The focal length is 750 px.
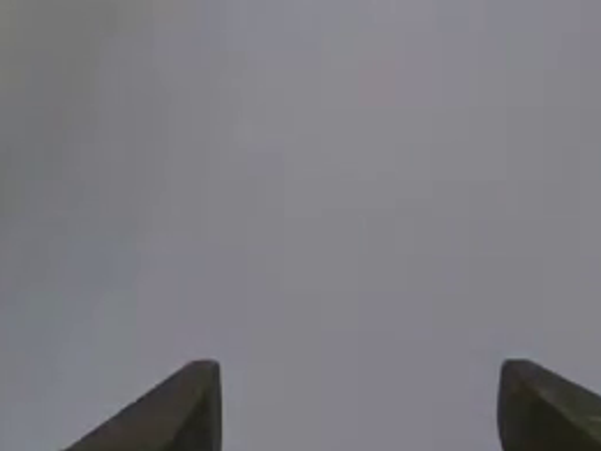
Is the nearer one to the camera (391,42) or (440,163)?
(440,163)

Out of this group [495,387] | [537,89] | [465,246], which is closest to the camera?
[495,387]

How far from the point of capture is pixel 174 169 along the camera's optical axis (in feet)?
1.035

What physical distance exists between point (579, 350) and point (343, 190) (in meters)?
0.105

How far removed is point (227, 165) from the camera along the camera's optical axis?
0.311 meters

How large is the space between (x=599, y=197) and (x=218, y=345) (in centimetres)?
14.7

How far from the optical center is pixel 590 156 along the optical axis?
0.281m

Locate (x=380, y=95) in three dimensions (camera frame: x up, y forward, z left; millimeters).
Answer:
(54, 316, -33)

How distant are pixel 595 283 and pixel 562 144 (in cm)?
6.0

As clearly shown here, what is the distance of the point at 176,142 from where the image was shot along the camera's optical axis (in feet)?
1.060

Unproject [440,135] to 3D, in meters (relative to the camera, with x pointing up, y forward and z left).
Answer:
(0.035, 0.299, -0.055)

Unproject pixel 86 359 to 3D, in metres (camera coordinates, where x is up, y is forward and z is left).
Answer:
(-0.050, 0.274, 0.079)

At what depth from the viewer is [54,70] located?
362 millimetres

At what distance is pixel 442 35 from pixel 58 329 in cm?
20.0

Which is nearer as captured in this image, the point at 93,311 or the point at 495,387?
the point at 495,387

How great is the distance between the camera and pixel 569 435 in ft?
0.266

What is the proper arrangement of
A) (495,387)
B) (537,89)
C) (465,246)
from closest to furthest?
(495,387)
(465,246)
(537,89)

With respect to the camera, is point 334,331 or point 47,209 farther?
point 47,209

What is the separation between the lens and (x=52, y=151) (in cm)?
33.4

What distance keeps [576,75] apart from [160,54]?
184 millimetres

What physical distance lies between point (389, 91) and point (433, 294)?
3.80 inches

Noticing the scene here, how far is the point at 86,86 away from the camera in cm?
35.2

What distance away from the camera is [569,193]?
275 millimetres
